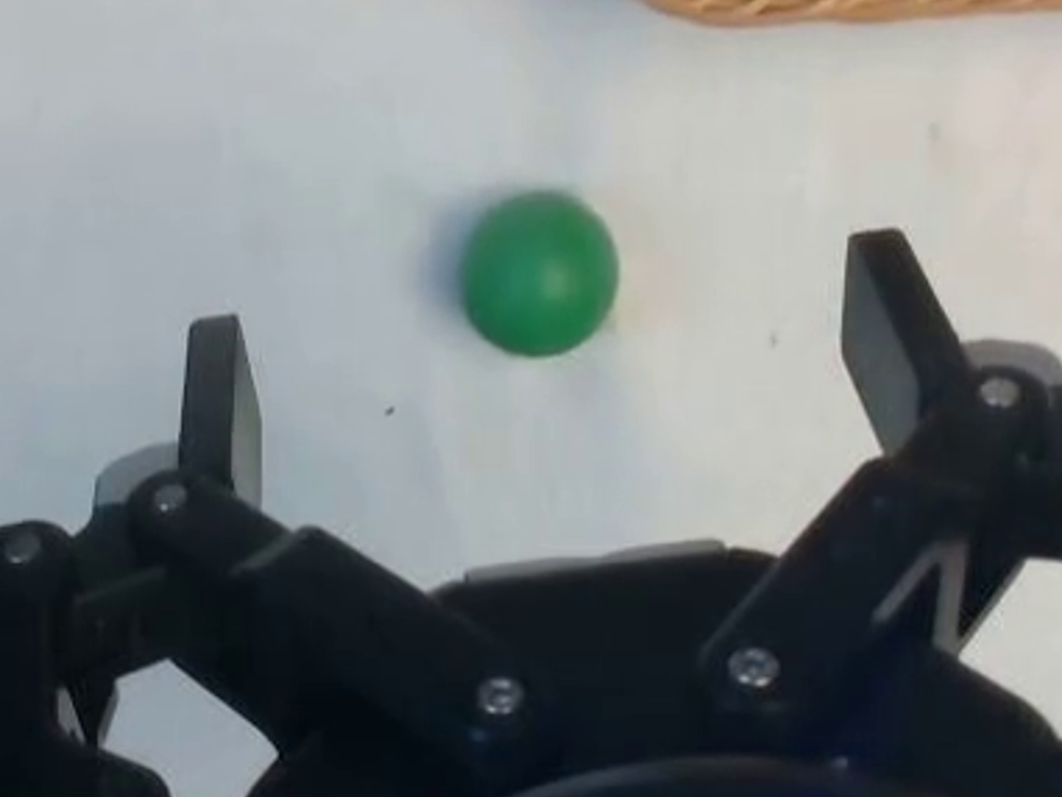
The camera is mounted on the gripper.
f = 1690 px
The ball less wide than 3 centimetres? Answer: No.
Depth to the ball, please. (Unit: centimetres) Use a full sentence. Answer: From the viewpoint of this photo, the ball is 43.6 centimetres away.
